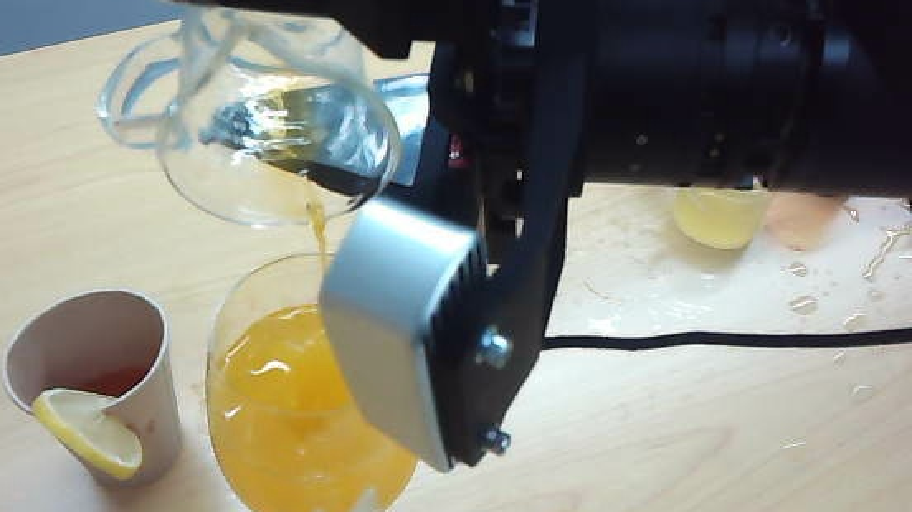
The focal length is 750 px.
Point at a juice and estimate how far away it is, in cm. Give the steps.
Position in the image: (296, 450)
Opposite edges: (237, 339), (348, 510)
Size in the image = √((348 − 237)² + (510 − 339)²) = 204 px
Real size ≈ 6.8 cm
Depth = focal length × real size / size in the image = 750 × 6.8 / 204 = 25.0 cm
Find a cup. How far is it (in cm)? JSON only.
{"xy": [98, 342], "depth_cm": 40.1}
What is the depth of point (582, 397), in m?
0.451
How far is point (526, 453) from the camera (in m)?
0.425
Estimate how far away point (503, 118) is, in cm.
17.9
